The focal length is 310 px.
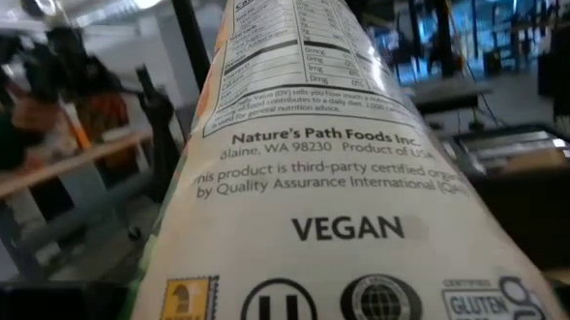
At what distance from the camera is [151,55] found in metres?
4.378

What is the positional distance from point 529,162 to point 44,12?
5.316m

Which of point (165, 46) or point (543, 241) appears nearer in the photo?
point (543, 241)

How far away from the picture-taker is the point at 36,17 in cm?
397.4

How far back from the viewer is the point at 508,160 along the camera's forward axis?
1.725ft

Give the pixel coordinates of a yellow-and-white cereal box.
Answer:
(311, 181)

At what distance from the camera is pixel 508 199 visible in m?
0.468

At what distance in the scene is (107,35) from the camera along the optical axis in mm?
4314

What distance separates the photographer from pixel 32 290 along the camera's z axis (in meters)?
0.034

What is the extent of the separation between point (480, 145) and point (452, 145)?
54 millimetres

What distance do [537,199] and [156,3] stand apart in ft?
15.954

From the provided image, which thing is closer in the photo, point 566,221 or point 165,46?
point 566,221

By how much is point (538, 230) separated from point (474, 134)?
291 mm

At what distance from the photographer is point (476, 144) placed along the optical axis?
0.644 m

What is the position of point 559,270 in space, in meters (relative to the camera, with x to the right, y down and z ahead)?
(0.418, 0.168, 0.480)

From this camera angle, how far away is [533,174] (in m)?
0.458

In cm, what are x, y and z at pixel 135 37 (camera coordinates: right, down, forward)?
(-208.8, -172.1, 433.4)
